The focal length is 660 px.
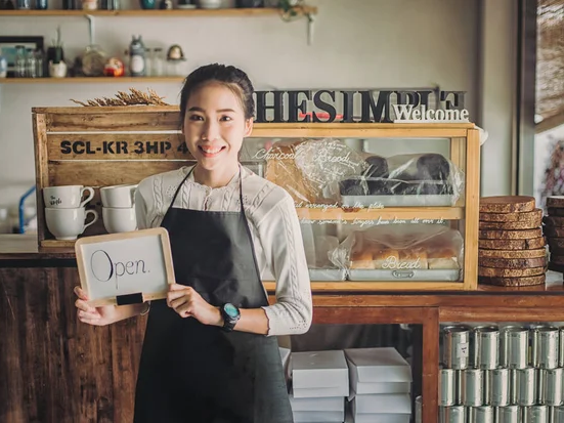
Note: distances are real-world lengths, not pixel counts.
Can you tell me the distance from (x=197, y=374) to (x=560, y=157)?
266 centimetres

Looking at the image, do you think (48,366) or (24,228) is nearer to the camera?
(48,366)

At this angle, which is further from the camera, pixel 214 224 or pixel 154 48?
pixel 154 48

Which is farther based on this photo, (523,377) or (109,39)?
(109,39)

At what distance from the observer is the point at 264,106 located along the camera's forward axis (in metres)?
1.78

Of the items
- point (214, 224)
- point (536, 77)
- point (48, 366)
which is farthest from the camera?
point (536, 77)

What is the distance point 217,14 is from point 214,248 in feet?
10.1

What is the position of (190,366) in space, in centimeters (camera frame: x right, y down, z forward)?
(-19, 33, 140)

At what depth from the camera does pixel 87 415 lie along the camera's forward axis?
1.84 metres

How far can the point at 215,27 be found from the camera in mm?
4299

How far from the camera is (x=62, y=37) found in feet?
14.1

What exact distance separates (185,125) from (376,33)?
318 centimetres

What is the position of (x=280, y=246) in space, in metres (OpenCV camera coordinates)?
(0.00, 0.07, 1.39)

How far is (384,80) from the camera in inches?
169

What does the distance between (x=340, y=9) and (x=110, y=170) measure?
108 inches

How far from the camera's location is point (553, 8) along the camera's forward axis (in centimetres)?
347

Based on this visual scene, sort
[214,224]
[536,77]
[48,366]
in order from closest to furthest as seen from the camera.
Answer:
1. [214,224]
2. [48,366]
3. [536,77]

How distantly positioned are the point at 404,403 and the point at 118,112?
1197 millimetres

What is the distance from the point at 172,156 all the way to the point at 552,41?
8.05 feet

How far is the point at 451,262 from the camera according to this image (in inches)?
74.2

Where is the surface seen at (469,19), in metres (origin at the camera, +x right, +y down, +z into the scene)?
(1.21, -1.23, 4.25)

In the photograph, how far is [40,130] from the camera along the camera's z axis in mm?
1894

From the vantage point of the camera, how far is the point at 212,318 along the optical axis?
132 centimetres
